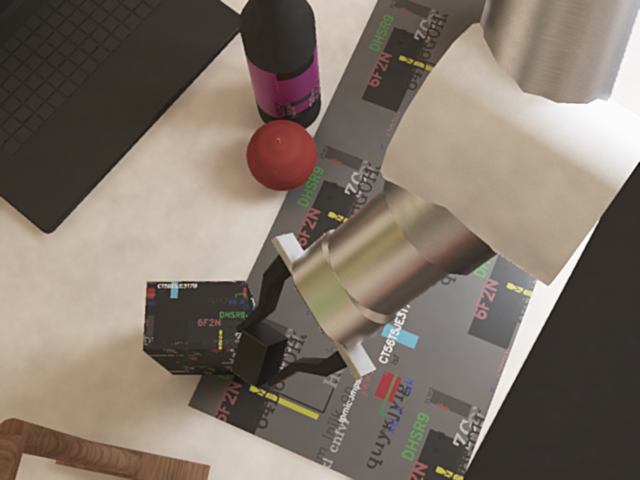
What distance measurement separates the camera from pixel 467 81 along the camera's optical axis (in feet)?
1.629

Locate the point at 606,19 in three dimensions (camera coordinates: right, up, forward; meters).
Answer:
(0.153, 0.118, 0.486)

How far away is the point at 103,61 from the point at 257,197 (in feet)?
0.834

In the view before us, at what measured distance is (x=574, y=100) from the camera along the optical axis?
1.623 ft

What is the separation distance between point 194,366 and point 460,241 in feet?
1.534

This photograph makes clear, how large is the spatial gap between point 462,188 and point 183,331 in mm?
416

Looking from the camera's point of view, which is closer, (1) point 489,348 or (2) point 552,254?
(2) point 552,254

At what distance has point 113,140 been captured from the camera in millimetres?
1061

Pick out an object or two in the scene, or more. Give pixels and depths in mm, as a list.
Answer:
- block (259, 353): 664 mm

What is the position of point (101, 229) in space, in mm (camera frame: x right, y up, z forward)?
(-250, 12, 1042)

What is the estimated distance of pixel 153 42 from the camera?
1.098 metres

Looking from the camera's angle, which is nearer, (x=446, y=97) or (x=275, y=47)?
(x=446, y=97)

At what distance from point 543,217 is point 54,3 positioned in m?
0.819

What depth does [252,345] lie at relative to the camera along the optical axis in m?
0.667

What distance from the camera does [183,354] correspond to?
864mm

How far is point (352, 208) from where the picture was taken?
103.7 centimetres

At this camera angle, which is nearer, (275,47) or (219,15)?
(275,47)

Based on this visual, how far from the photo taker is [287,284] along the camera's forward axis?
1014mm
